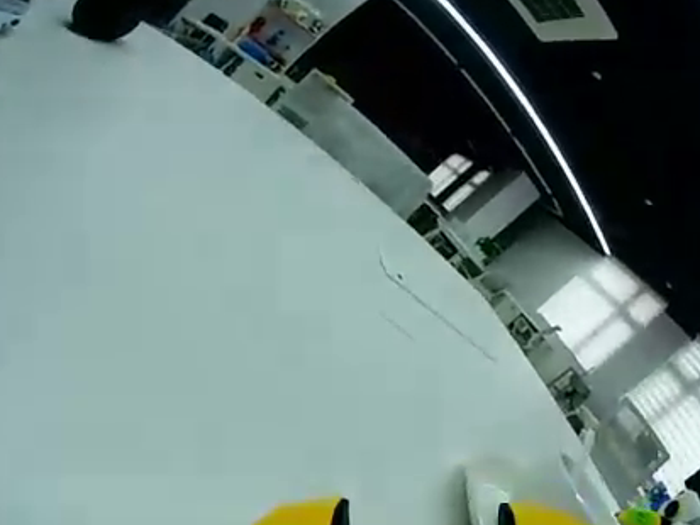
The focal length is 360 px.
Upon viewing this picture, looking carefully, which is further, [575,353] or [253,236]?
[575,353]

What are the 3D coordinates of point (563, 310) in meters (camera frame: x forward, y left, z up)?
(4.947, -3.380, -0.657)

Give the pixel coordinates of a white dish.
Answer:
(483, 507)

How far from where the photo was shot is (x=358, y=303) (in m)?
0.333

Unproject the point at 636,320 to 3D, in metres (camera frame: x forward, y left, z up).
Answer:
(3.904, -4.082, -0.639)

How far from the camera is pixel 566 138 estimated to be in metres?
3.404

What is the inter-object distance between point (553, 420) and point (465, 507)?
1.956 ft

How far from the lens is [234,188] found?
0.327 m

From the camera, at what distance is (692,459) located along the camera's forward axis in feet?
7.432

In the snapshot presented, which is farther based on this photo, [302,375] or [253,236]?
[253,236]

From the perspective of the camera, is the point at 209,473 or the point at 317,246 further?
the point at 317,246

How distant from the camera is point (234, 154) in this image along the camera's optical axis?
1.322 feet

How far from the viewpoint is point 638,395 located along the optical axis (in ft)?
10.951

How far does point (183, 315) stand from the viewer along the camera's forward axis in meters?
0.162

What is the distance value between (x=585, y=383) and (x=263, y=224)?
5047mm

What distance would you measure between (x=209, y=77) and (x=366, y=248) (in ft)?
1.842

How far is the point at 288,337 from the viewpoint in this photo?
8.37 inches

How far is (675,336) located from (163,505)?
553.6cm
